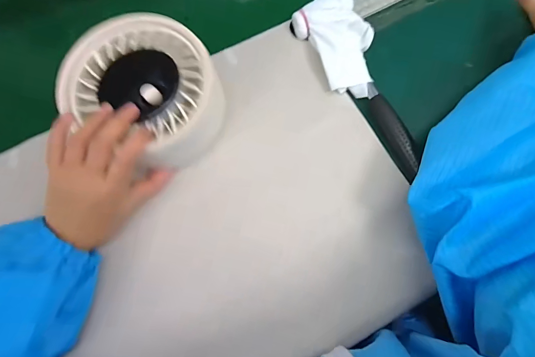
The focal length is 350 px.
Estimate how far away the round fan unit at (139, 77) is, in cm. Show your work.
Endpoints: (74, 43), (223, 125)
True span ≈ 16.9 cm
Span in the image = √((223 - 74)² + (125 - 43)²) = 170 px
Distance from the camera = focal length × true span / span in the image = 350 × 16.9 / 170 = 34.8 cm
